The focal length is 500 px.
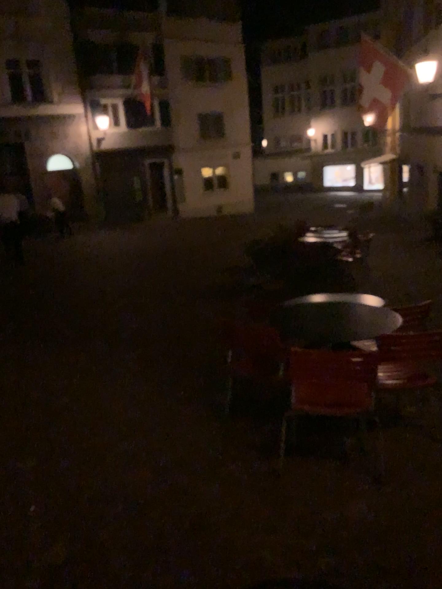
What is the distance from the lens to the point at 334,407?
2.77 m

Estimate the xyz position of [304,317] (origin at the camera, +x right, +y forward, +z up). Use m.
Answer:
(0.52, 3.08, -0.18)

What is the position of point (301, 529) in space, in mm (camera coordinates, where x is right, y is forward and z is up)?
(374, 2281, -1108)

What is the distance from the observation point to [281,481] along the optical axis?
2.66 m

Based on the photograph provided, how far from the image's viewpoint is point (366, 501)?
8.09 feet

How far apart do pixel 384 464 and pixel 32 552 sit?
185 centimetres

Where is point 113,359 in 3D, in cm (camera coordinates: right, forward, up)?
(-100, 464, -66)

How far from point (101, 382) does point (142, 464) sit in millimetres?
1380

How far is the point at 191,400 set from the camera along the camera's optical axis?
3748 mm

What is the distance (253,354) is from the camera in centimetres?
309

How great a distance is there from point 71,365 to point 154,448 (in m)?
1.75

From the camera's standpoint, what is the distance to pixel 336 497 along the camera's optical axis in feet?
8.23

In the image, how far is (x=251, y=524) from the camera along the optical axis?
232 centimetres

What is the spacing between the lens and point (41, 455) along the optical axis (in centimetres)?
300

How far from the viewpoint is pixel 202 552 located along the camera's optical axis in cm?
216

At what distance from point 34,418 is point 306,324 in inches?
79.1

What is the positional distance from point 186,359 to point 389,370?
2.15 m

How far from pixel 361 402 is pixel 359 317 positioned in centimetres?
53
